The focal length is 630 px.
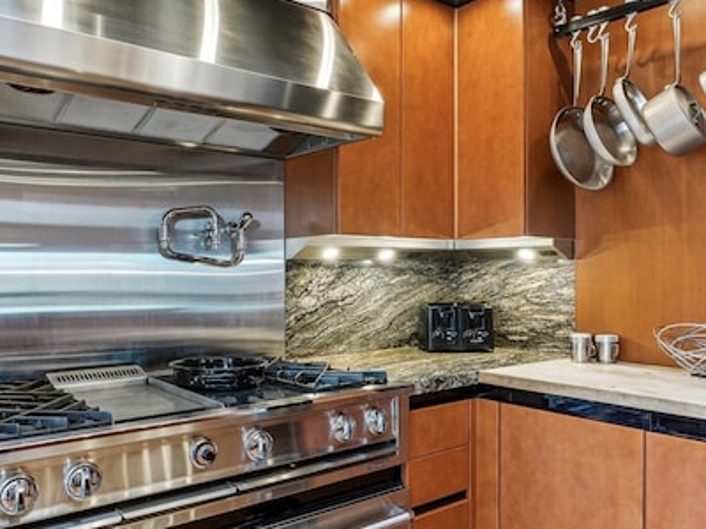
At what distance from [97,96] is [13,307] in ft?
2.34

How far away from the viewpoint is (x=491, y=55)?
247 cm

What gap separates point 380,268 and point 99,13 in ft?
5.12

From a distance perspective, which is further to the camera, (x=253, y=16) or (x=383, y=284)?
(x=383, y=284)

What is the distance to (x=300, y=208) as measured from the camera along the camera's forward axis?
7.54 ft

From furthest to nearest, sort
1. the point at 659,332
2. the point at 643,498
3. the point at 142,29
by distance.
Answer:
1. the point at 659,332
2. the point at 643,498
3. the point at 142,29

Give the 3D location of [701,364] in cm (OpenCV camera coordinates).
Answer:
(111, 32, 210)

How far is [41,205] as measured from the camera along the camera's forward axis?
180 centimetres

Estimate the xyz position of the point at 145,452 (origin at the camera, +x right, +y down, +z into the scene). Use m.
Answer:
(-0.46, 0.42, 1.35)

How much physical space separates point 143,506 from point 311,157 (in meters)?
1.33

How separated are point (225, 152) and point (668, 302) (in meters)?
1.66

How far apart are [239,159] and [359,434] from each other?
106 centimetres

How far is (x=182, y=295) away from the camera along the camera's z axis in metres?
2.08

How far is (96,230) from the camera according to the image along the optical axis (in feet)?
6.23

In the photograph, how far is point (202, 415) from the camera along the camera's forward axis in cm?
145

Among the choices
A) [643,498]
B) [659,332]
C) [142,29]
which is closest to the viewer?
[142,29]

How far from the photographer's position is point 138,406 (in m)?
1.55

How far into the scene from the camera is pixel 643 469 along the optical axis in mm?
1791

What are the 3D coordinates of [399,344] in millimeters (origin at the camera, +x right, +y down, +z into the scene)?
(199, 353, 2765)

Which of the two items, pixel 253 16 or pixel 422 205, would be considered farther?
pixel 422 205

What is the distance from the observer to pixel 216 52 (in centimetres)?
161

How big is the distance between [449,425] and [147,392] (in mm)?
981

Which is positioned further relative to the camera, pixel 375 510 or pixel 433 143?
pixel 433 143
